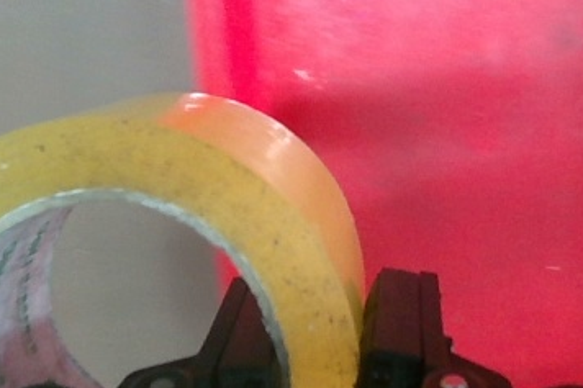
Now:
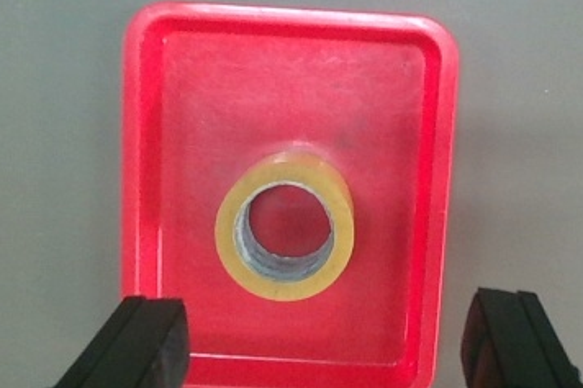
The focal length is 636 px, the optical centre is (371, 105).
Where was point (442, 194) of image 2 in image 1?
out of view
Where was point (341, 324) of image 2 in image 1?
[579, 340]
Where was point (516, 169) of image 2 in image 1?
out of view
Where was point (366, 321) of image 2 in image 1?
out of view
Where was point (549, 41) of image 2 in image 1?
out of view
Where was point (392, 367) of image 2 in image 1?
out of view
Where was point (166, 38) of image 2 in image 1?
out of view
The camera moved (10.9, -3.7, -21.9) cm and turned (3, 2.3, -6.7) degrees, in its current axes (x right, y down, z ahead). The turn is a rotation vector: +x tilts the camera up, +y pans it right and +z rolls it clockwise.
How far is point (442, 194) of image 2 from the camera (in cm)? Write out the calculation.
Same point in image 1: out of view, so can't triangulate
Depth by eye ≈ 51.6 cm
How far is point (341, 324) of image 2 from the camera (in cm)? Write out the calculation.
Same point in image 1: (579, 340)
Lens distortion: small
Corrected for the turn = (579, 340) rotated by (-3, -2.3, 6.7) degrees = (524, 397)
Shift in x = 524 - 341 = 183 px
Pixels from centre = 524 - 371 = 153 px
Depth = (focal length × move right - pixels from centre × move ahead) / shift = (636 × 10.9 - 153 × (-21.9)) / 183 = (6932.4 - (-3350.7)) / 183 = 10283.1 / 183 = 56.2 cm
